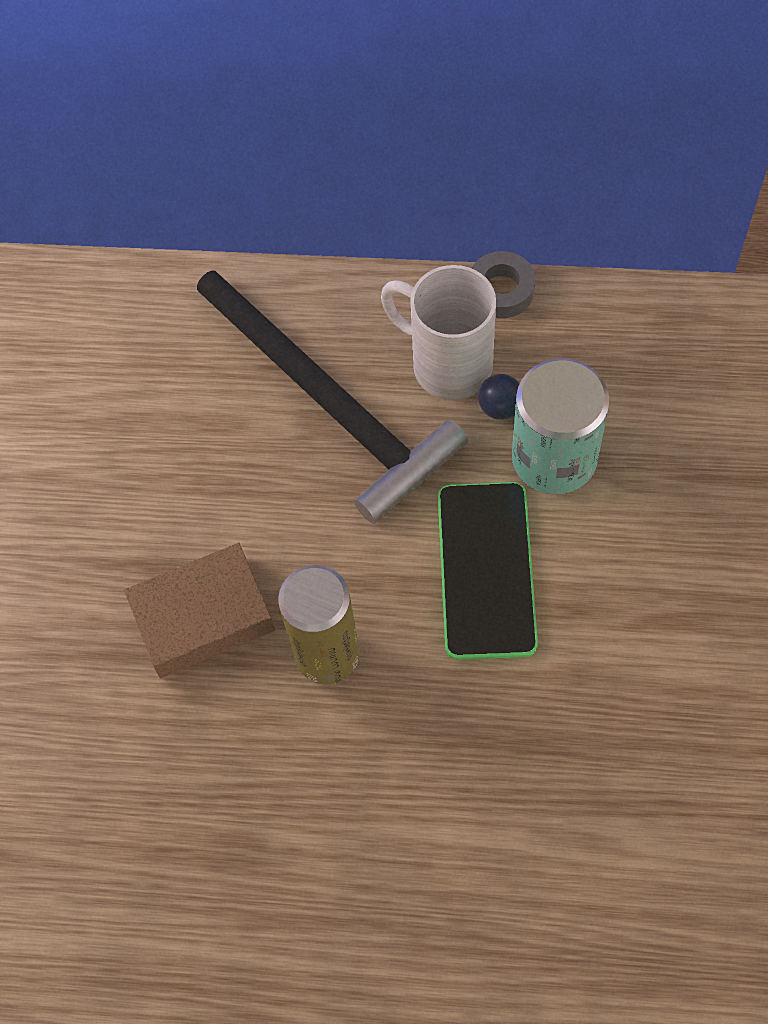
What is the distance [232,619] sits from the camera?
1187 millimetres

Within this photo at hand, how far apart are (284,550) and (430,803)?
24.9cm

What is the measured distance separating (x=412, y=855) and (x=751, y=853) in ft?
0.853

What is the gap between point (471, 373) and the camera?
1262 millimetres

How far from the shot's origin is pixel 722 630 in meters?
1.198

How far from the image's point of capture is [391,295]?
4.154 feet

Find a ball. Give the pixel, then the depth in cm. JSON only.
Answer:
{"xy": [498, 396], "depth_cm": 125.5}

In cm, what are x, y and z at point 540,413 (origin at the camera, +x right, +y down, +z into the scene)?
(12.4, -7.8, 116.4)

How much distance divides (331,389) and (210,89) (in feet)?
1.568

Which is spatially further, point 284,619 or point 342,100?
point 342,100

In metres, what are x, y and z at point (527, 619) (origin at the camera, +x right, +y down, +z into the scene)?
(0.118, 0.088, 1.201)

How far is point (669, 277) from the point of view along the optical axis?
134.2cm

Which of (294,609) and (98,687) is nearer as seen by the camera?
(294,609)

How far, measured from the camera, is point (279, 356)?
1.298m

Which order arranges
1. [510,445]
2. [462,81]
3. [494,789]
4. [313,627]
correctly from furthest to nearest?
1. [462,81]
2. [510,445]
3. [494,789]
4. [313,627]

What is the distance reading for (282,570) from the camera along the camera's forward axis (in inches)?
48.70

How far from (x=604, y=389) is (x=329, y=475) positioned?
25.4cm

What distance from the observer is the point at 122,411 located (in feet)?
4.290
